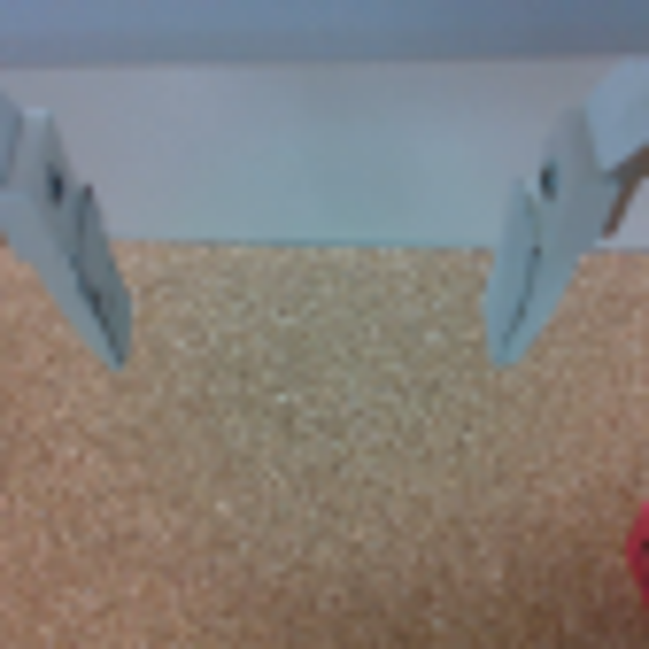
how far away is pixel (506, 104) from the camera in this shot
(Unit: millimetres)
410 millimetres
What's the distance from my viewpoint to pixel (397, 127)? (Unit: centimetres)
42 centimetres
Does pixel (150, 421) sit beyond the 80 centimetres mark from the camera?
No
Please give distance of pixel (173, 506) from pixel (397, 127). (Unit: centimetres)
22 centimetres
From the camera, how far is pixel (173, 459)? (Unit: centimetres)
35 centimetres
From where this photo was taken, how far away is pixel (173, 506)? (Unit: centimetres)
34 centimetres
